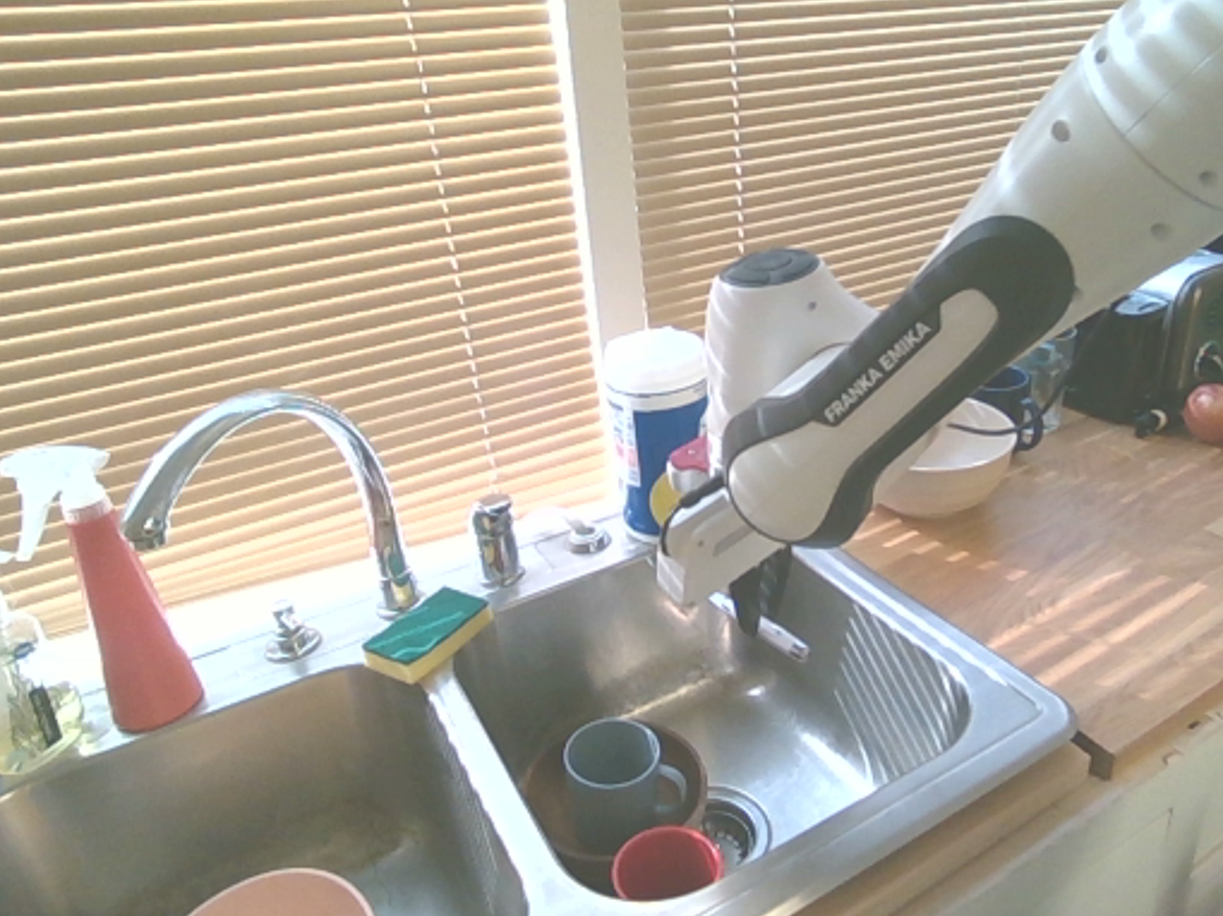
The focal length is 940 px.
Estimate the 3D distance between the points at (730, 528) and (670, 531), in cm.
5.1
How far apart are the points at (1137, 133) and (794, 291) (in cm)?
24.0
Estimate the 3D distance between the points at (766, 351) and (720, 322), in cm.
3.7
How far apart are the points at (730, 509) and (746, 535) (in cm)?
3.9
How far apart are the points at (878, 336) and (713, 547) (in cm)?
27.5
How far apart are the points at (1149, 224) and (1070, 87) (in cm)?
7.3
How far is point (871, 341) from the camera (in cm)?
48.8
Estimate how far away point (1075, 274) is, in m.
0.436
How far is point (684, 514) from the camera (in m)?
0.686
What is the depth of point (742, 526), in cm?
72.3
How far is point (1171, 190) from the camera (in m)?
0.412
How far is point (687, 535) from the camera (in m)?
0.686
